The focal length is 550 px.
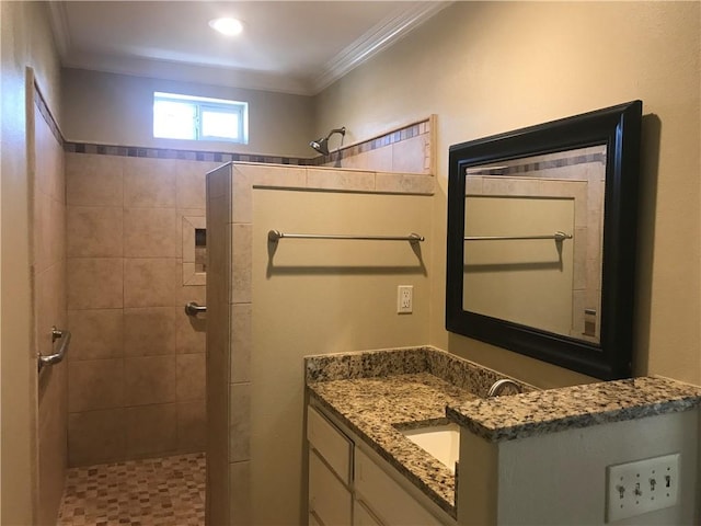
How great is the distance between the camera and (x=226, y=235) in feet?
6.80

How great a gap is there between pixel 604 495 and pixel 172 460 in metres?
3.05

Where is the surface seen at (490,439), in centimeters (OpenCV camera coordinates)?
(25, 32, 101)

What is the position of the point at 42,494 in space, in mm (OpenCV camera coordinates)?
(-1276, 959, 2287)

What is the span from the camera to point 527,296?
6.11 ft

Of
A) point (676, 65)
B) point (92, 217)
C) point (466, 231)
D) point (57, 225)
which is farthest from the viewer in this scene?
point (92, 217)

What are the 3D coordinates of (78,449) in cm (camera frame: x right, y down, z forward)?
(-168, 115, 341)

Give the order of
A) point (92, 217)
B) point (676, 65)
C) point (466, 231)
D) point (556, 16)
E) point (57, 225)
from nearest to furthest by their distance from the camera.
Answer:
point (676, 65) → point (556, 16) → point (466, 231) → point (57, 225) → point (92, 217)

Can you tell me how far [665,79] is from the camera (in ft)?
4.59

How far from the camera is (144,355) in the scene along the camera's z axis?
11.5 feet

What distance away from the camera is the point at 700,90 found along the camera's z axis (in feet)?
4.31

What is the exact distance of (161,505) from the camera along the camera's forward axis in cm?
300

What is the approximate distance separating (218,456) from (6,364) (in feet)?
3.20

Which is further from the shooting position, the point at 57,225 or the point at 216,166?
the point at 216,166

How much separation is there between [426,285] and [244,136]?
6.42 feet

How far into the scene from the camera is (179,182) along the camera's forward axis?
11.6ft

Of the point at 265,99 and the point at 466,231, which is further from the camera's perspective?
the point at 265,99

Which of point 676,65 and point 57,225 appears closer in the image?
point 676,65

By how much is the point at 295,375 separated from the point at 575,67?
146cm

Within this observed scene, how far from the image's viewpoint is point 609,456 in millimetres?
1140

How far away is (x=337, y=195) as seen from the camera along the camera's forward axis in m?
2.20

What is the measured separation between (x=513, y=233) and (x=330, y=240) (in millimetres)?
700

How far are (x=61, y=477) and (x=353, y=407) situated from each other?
2.10 meters
